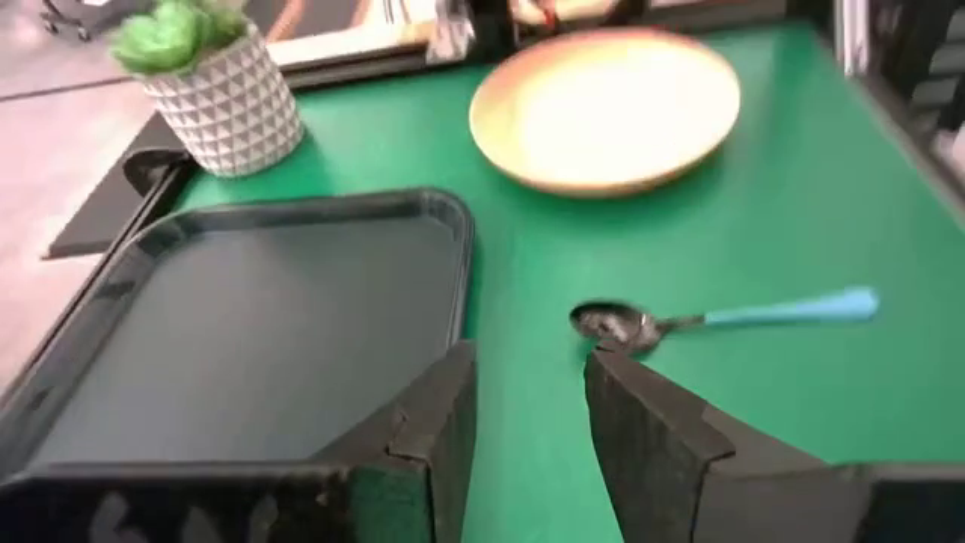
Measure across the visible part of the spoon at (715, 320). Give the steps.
True size ≈ 21.2 cm
Endpoints: (575, 328), (875, 313)
Size in pixels = sqrt((875 - 575)^2 + (328 - 313)^2) = 300 px
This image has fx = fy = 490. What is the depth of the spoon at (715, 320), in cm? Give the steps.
Distance from the camera = focal length * true size / size in pixels = 490 * 21.2 / 300 = 34.6 cm
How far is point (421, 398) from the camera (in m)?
0.075
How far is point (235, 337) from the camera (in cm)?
42.3
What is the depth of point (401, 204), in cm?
48.9
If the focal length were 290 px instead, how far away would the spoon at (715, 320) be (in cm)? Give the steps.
Distance from the camera = focal length * true size / size in pixels = 290 * 21.2 / 300 = 20.5 cm
